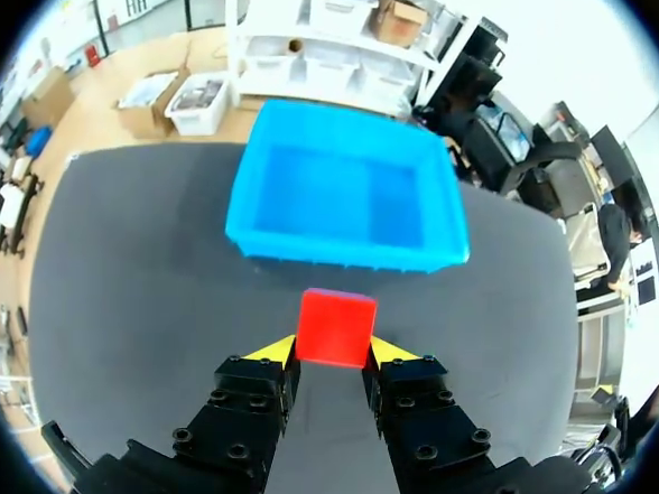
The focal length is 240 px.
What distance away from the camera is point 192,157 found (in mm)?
261

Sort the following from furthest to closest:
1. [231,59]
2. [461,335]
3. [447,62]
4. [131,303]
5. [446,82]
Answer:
[446,82] → [231,59] → [447,62] → [461,335] → [131,303]

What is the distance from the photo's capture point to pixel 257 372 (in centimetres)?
7.6

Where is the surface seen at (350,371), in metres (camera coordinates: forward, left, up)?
(0.220, -0.021, -0.128)

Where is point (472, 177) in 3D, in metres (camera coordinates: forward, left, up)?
(1.224, -0.880, 0.431)

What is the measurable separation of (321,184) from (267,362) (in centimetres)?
23.0

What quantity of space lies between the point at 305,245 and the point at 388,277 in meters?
0.122

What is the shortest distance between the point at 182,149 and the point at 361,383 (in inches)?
14.53

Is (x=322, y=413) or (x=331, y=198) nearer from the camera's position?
(x=322, y=413)

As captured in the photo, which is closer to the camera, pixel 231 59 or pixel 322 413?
pixel 322 413

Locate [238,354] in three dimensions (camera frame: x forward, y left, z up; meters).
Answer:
(0.202, 0.090, -0.105)

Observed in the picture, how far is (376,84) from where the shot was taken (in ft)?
3.503

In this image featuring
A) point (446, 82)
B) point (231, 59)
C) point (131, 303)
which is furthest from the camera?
point (446, 82)

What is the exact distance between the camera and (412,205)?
0.296 meters

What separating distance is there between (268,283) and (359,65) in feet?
4.360

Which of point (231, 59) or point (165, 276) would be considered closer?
point (165, 276)

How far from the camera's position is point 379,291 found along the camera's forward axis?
0.254 m

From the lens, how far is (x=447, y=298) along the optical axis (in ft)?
0.882

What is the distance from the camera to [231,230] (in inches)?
6.73

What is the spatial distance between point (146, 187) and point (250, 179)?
0.167 metres

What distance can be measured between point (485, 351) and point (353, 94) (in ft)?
4.511

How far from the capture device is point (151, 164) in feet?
0.799

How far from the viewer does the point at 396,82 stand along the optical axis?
103.9 cm
